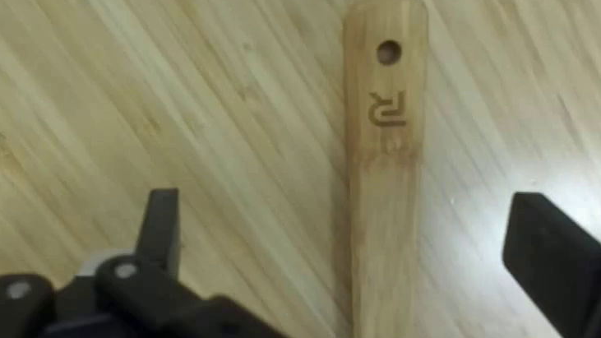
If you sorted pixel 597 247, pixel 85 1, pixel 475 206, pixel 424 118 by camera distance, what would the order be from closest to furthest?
pixel 597 247 → pixel 85 1 → pixel 424 118 → pixel 475 206

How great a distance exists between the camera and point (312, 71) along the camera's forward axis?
0.200m

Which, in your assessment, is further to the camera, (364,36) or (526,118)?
(526,118)

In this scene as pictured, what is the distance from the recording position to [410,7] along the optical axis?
0.191 metres

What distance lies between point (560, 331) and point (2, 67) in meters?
0.175

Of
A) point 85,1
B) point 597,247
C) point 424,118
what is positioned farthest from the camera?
point 424,118

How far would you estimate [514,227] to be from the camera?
6.50 inches

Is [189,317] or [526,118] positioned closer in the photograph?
[189,317]

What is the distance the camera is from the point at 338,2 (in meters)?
0.193

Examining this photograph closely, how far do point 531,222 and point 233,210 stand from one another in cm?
10.0

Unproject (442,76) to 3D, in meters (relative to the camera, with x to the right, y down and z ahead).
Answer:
(0.047, -0.031, 0.206)

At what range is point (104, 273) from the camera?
4.36 inches

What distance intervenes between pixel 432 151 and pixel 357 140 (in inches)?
1.18

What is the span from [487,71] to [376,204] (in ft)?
0.188

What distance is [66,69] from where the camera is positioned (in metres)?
0.189

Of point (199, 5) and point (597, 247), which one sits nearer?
point (597, 247)

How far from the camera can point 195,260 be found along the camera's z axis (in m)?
0.221

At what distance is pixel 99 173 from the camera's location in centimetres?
20.4

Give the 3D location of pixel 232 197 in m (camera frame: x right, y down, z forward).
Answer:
(-0.024, 0.010, 0.213)

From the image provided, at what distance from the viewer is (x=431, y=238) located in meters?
0.229

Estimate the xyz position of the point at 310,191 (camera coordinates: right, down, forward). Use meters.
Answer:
(0.003, 0.008, 0.216)

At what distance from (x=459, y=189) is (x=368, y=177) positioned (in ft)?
0.122

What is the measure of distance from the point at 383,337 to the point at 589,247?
0.368 ft
